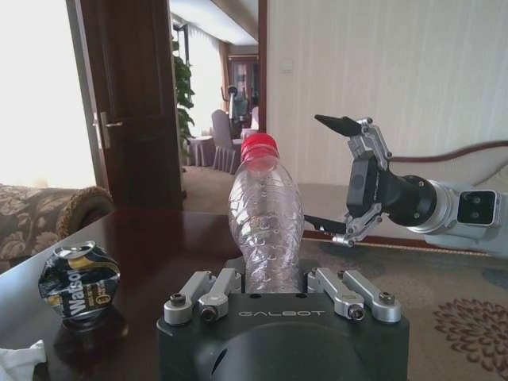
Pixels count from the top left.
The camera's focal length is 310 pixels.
width across the crushed black-and-silver can ... 12 cm.
depth reading for the bottle ... 19 cm.
the bottle / the white paper ball distance ... 35 cm.
the white paper ball or the crushed black-and-silver can in front ... The white paper ball.
